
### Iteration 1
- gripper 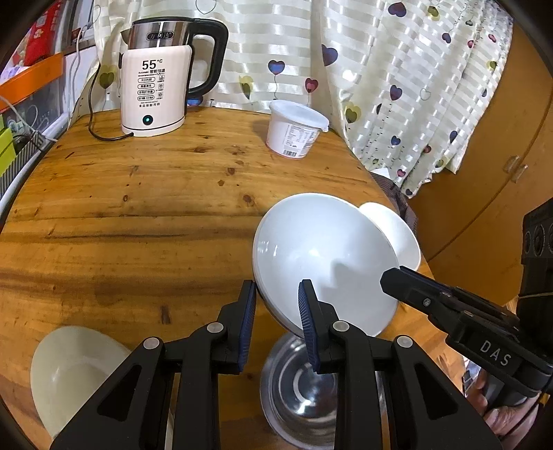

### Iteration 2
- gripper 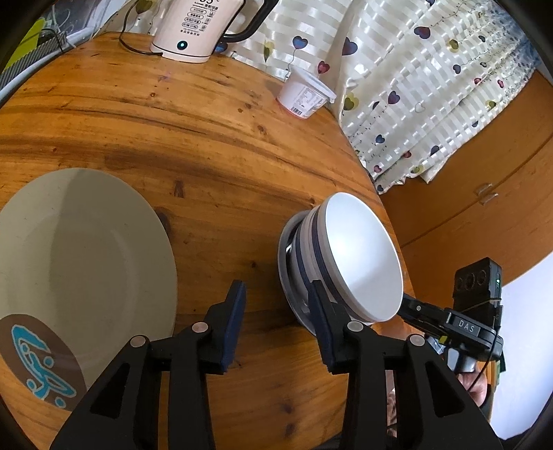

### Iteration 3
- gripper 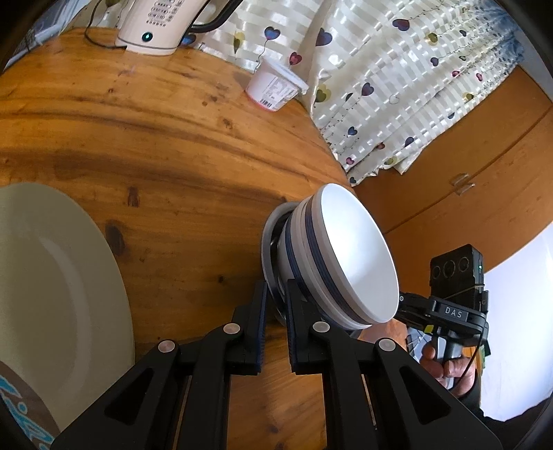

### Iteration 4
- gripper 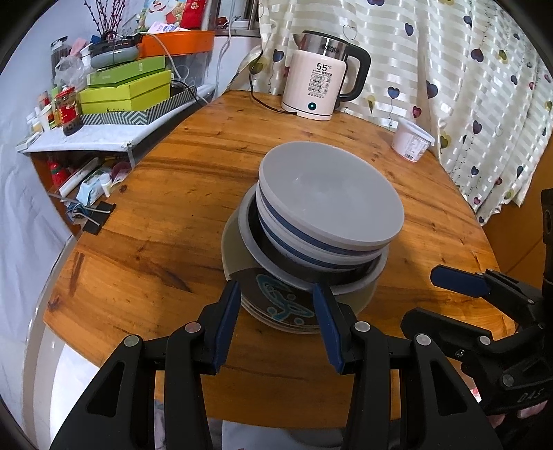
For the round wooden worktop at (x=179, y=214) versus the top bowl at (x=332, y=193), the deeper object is the round wooden worktop.
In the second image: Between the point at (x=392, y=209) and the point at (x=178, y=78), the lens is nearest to the point at (x=178, y=78).
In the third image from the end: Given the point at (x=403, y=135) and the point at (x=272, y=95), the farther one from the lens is the point at (x=403, y=135).
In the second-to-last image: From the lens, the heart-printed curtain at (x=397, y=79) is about 59.9 centimeters away.
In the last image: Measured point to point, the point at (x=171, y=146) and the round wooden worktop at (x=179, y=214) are 16.5 centimeters apart.
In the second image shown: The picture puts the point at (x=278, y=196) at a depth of 24.8 centimeters.
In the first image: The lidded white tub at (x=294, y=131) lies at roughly 34.5 centimeters from the camera.
